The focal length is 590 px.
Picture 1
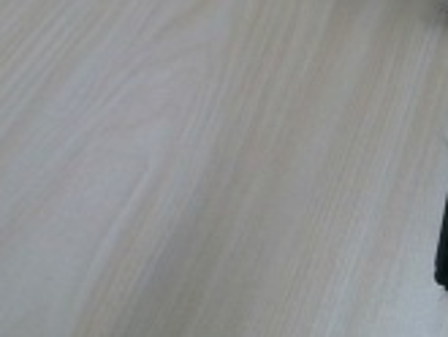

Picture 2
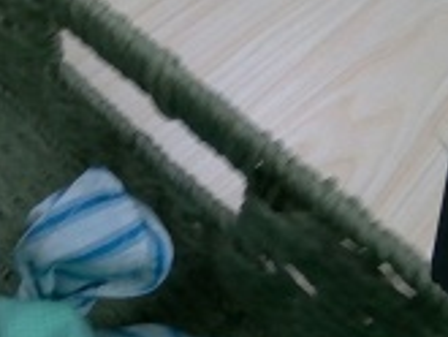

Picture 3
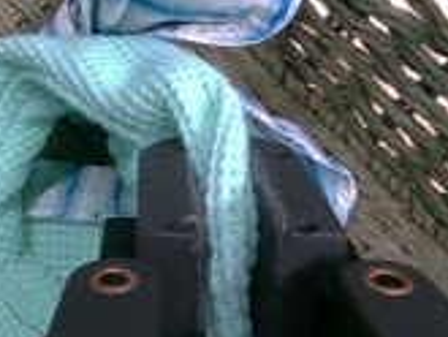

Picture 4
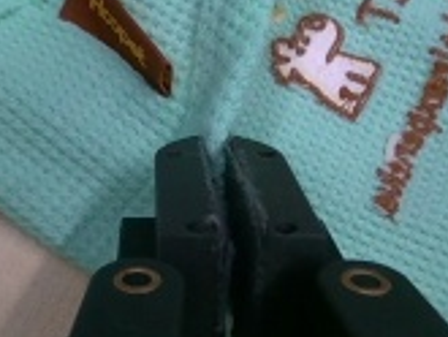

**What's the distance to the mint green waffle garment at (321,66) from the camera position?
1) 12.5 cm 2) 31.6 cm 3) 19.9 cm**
1

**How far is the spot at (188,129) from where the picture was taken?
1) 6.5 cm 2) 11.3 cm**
2

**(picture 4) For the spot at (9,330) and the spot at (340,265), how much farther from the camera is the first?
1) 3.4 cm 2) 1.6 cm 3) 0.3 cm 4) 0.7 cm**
1

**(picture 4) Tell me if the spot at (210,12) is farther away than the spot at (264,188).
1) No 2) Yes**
2

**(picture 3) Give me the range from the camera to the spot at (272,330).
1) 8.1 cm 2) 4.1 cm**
1

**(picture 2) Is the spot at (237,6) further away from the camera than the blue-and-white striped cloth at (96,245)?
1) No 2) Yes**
2

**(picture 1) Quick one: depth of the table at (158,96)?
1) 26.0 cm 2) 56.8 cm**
1

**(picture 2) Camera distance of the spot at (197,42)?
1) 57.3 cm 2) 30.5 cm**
2

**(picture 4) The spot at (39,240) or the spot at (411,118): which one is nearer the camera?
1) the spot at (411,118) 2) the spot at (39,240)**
2

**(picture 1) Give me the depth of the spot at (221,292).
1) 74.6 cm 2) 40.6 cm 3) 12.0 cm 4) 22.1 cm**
4

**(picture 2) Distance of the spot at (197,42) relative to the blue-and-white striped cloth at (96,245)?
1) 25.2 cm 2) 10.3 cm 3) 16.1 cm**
3

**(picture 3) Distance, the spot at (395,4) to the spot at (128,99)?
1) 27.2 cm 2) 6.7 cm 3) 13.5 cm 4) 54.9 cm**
2

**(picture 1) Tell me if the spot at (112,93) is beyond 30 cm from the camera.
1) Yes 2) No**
2

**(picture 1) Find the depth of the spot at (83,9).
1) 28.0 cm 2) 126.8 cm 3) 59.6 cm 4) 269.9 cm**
1

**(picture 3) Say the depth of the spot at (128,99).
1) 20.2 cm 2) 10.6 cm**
2

